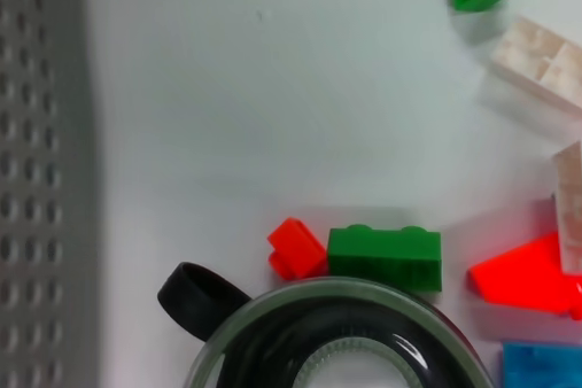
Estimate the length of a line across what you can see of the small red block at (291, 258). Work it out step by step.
True size: about 1.5 cm
Edges: (278, 272), (315, 237)
Size in pixels = sqrt((315 - 278)^2 + (272 - 237)^2) = 51 px
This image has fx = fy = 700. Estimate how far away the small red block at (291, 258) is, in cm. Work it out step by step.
Depth = focal length * true size / size in pixels = 700 * 1.5 / 51 = 20.6 cm
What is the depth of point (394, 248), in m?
0.19
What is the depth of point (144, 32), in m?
0.23
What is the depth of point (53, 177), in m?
0.19
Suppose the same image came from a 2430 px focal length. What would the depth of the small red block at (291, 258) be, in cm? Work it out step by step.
Depth = focal length * true size / size in pixels = 2430 * 1.5 / 51 = 71.5 cm
